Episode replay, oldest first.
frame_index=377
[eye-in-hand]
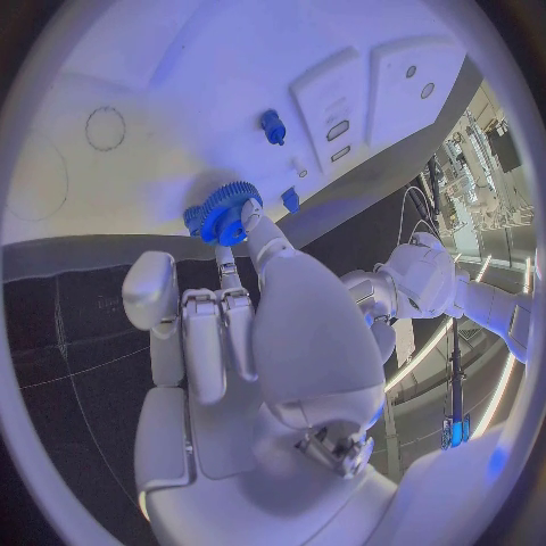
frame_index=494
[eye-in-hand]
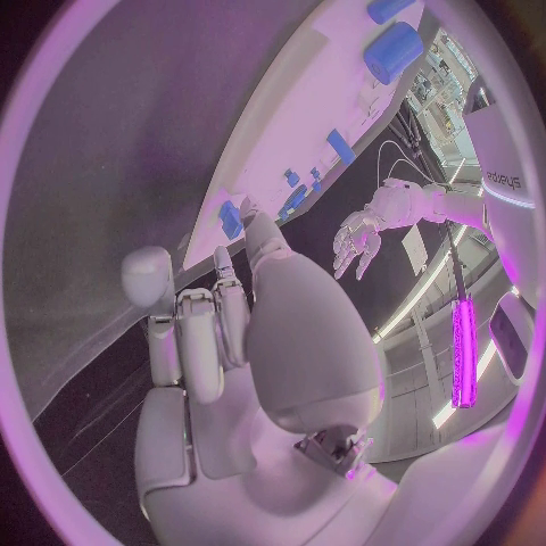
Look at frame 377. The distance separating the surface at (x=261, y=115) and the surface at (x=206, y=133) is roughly 38 mm.
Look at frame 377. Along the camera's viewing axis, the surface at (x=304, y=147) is 127 mm out.
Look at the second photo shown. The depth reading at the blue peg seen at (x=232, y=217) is 134 mm.
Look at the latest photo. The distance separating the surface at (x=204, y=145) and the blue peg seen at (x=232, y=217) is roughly 62 mm.
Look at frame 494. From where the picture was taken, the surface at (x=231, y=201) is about 139 mm away.
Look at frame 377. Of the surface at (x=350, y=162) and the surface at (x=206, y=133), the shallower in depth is the surface at (x=206, y=133).
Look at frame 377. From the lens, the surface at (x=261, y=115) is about 84 mm away.
